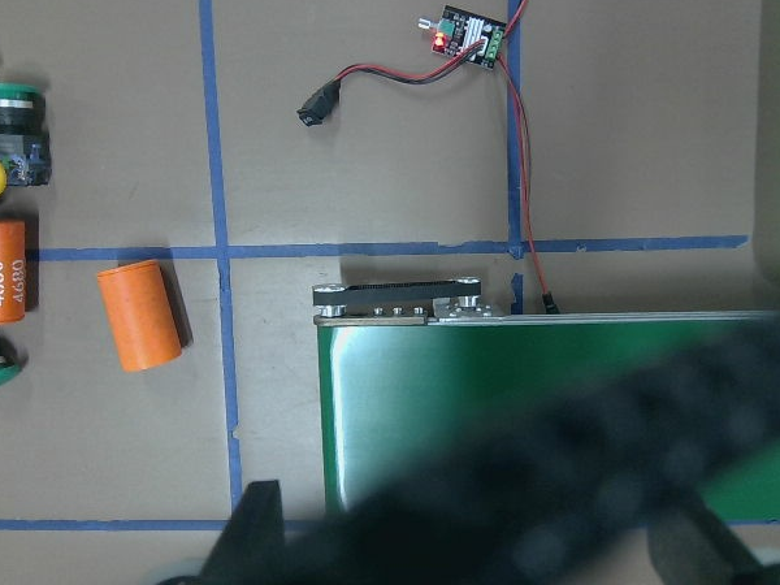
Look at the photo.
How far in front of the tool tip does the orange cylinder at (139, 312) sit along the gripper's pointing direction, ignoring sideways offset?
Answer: 30.7 centimetres
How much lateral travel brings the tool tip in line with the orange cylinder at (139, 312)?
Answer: left: 22.7 centimetres
